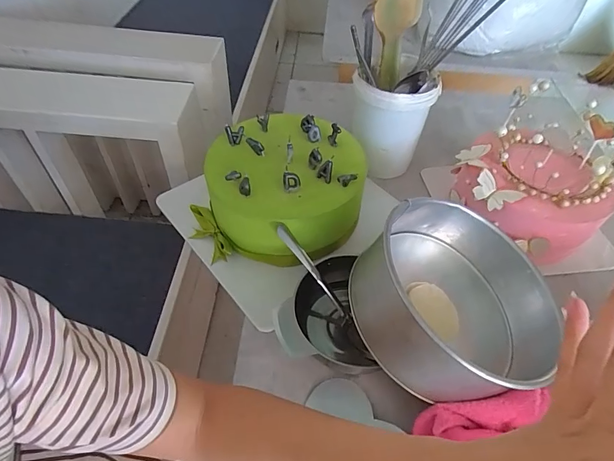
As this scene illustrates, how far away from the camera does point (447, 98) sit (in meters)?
0.728

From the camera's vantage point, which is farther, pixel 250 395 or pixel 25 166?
pixel 25 166

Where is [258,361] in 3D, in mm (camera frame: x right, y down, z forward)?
(-50, 135, 395)

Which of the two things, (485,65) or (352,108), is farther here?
(485,65)

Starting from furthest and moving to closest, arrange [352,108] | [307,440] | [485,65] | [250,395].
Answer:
[485,65] → [352,108] → [250,395] → [307,440]

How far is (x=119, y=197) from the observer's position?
44.76 inches

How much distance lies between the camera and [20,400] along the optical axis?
0.208 metres

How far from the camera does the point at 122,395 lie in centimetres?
25.1

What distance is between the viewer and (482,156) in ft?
1.600

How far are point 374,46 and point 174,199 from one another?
13.52 inches

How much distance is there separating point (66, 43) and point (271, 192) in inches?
23.48

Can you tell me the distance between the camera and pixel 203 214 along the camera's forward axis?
49.8cm

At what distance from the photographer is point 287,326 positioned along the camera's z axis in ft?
1.209

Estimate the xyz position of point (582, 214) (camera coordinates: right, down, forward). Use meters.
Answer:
(0.309, -0.017, 0.429)

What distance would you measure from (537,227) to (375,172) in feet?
0.745

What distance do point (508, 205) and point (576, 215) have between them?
7.3 centimetres

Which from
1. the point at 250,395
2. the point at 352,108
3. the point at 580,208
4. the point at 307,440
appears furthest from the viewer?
the point at 352,108

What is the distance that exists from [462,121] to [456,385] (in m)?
0.556

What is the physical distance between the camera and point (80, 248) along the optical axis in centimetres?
70.6

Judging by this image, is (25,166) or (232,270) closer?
(232,270)

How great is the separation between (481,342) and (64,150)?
697 mm

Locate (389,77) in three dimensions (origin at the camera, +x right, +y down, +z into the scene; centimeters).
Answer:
(11.9, -22.1, 55.1)

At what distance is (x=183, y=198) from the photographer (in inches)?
20.76
